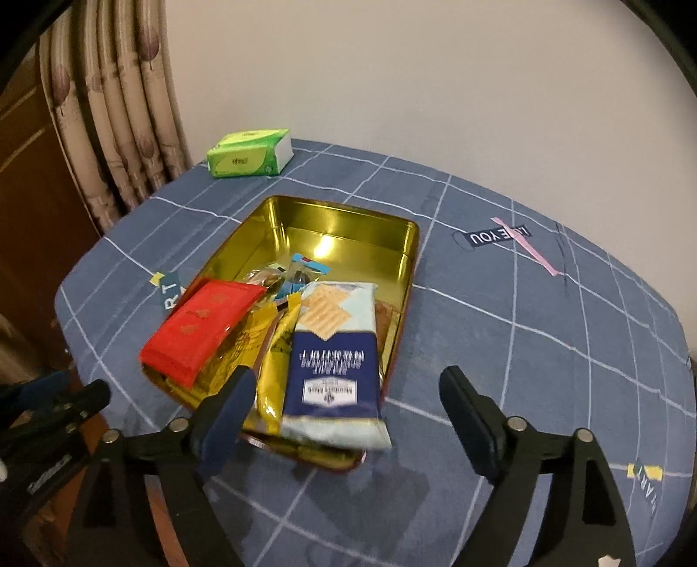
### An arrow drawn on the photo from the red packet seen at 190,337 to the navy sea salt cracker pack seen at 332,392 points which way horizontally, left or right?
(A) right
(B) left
A

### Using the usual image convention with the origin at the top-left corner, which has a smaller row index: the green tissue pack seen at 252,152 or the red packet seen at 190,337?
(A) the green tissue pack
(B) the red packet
A

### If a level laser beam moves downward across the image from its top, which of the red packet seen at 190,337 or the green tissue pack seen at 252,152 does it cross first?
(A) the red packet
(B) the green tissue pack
B

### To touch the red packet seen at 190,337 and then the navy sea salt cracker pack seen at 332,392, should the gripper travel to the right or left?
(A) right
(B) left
A

